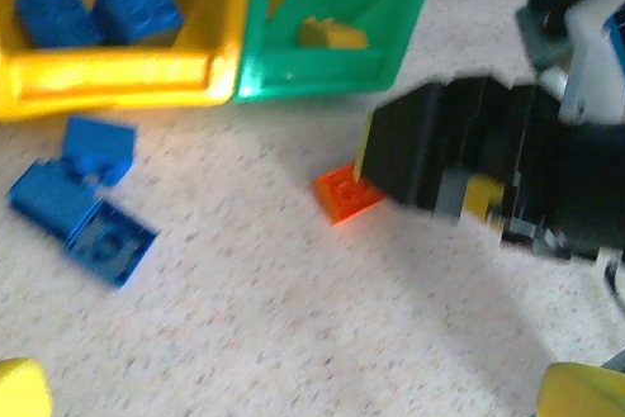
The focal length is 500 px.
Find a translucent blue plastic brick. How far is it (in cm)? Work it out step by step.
Location: (98, 148)
Edge pixels: (64, 144), (132, 159)
Span in pixels = √((132 − 64)² + (159 − 144)²) = 70 px
True span ≈ 3.0 cm
Depth = focal length × true span / span in pixels = 500 × 3.0 / 70 = 21.4 cm
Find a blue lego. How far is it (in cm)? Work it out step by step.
Location: (55, 17)
Edge pixels: (25, 25), (91, 15)
Span in pixels = √((91 − 25)² + (25 − 15)²) = 67 px
True span ≈ 3.2 cm
Depth = focal length × true span / span in pixels = 500 × 3.2 / 67 = 23.9 cm
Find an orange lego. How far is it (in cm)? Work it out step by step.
Location: (345, 197)
Edge pixels: (338, 169), (359, 212)
Span in pixels = √((359 − 338)² + (212 − 169)²) = 48 px
True span ≈ 3.1 cm
Depth = focal length × true span / span in pixels = 500 × 3.1 / 48 = 32.3 cm
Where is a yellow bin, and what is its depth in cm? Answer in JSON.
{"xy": [24, 80], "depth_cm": 20.8}
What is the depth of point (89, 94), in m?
0.227
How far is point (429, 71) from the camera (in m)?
0.400
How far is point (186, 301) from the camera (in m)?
0.263
